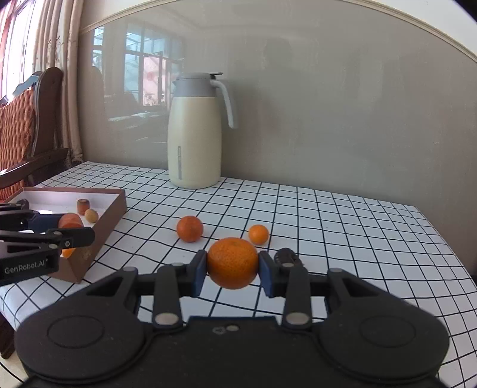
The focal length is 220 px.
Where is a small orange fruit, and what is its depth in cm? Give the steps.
Position in the image: (189, 228)
Edges: (176, 229), (203, 229)
Apparent size = 203 - 176 = 27 px
Real size: about 4.1 cm
Distance = focal length * real size / apparent size = 220 * 4.1 / 27 = 33.4 cm
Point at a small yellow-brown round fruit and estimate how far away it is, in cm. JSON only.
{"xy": [91, 216], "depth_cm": 34.6}
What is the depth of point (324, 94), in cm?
46.9
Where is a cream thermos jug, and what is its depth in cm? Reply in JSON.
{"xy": [194, 132], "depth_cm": 46.1}
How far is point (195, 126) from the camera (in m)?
0.456
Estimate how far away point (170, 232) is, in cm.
35.9
